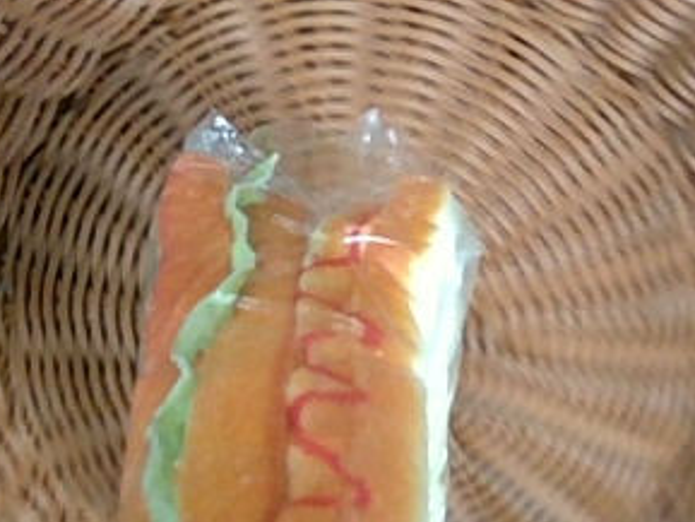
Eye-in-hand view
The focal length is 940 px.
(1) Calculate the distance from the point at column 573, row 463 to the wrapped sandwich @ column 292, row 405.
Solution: They're about 0.186 metres apart.
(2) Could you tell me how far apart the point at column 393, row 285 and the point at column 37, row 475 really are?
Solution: Straight line: 0.196 metres.
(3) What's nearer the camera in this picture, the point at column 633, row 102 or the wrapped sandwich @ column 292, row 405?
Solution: Going with the wrapped sandwich @ column 292, row 405.
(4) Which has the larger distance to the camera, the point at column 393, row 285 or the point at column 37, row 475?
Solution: Probably the point at column 37, row 475.
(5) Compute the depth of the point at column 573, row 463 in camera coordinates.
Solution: That's 0.284 metres.
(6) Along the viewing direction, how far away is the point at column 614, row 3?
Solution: 0.247 metres or so.
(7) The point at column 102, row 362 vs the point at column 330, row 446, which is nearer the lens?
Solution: Looks like the point at column 330, row 446.
